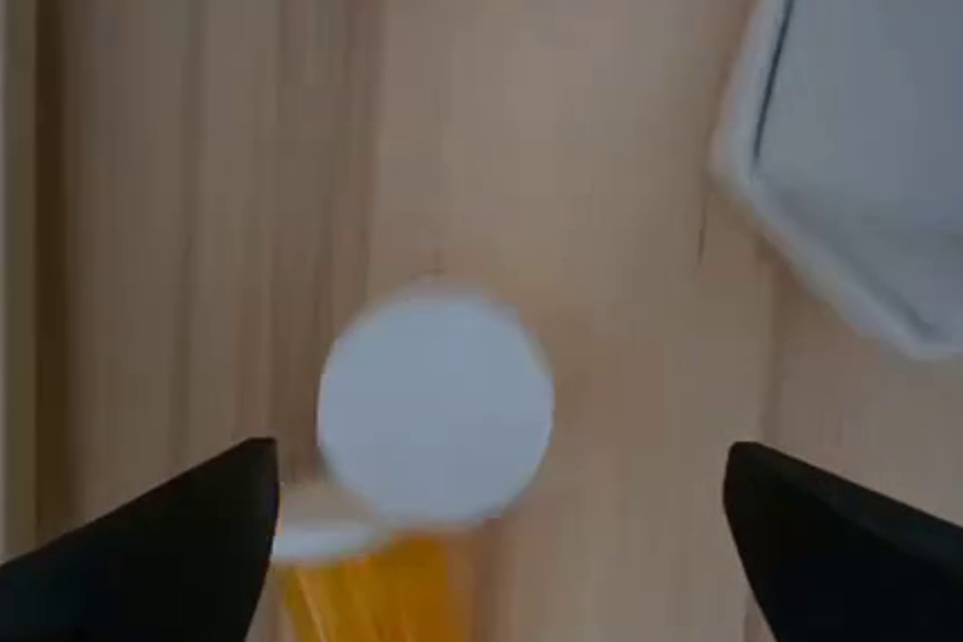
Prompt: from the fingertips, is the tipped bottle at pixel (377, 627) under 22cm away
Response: yes

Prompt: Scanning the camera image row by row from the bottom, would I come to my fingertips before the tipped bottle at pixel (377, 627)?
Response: no

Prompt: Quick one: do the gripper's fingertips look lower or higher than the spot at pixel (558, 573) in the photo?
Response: higher

